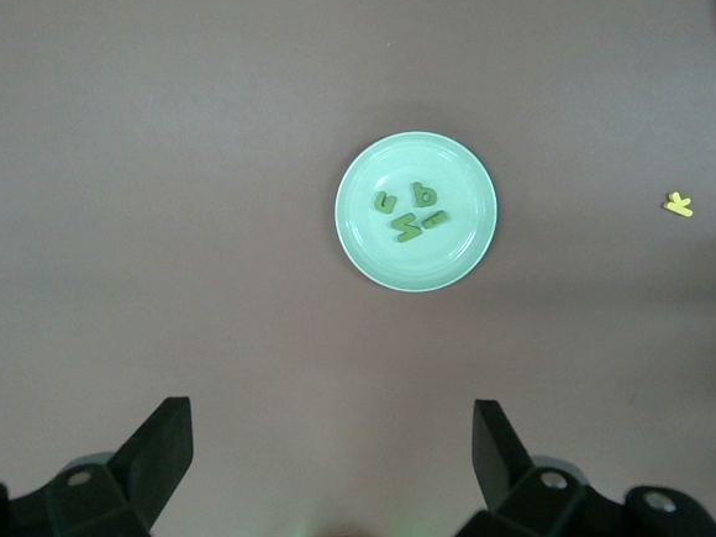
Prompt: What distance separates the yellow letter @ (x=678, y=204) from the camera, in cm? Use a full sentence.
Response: The distance between the lens and the yellow letter @ (x=678, y=204) is 59.3 cm.

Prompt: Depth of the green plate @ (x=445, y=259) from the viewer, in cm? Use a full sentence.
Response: The green plate @ (x=445, y=259) sits 62.0 cm from the camera.

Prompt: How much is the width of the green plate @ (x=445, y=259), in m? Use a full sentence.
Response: The estimated width of the green plate @ (x=445, y=259) is 0.198 m.

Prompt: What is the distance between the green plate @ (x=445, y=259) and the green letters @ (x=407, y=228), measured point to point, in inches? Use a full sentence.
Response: The direct distance between the green plate @ (x=445, y=259) and the green letters @ (x=407, y=228) works out to 2.5 in.

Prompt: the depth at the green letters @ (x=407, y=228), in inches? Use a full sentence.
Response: The estimated depth of the green letters @ (x=407, y=228) from the camera is 24.3 in.

